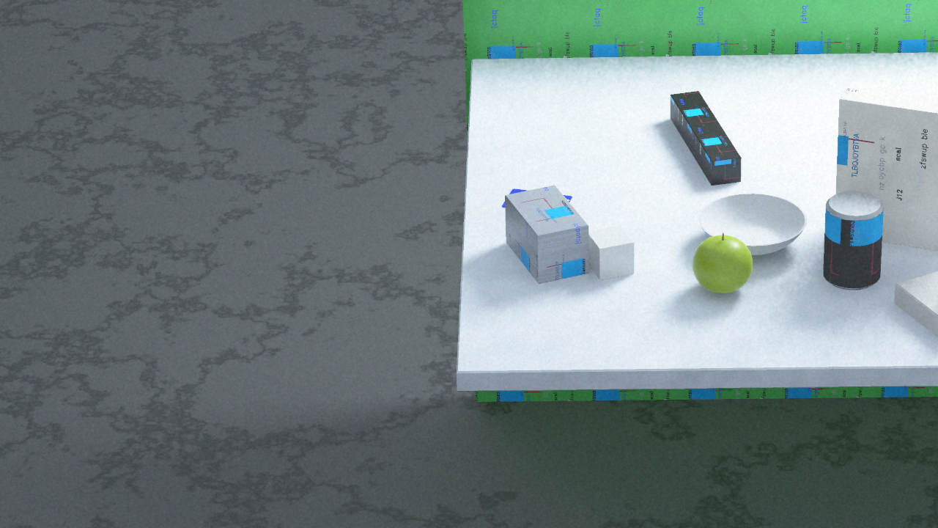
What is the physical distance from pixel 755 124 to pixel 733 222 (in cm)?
30.1

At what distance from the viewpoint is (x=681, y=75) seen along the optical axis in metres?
4.464

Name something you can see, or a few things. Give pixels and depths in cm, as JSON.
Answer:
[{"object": "box", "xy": [705, 138], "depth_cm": 421.1}, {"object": "bowl", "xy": [755, 221], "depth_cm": 407.0}]

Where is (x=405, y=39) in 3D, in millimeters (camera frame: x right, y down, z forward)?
(-125, -442, 5976)

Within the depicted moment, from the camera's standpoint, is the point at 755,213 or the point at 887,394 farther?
the point at 887,394

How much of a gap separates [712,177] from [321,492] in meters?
0.863

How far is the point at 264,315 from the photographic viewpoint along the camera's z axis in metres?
5.084

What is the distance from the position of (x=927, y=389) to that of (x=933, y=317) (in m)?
1.014

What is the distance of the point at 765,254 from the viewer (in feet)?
13.092

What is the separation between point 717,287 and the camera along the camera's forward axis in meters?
3.894

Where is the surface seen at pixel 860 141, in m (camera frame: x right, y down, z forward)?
(0.511, -0.159, 3.965)

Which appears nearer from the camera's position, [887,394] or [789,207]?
[789,207]

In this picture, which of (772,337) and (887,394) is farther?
(887,394)

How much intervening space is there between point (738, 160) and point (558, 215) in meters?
0.329

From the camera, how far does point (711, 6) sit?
4.477 meters

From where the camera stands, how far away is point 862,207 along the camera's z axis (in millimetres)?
3885

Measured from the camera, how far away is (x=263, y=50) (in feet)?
19.526

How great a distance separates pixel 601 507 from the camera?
4.575m
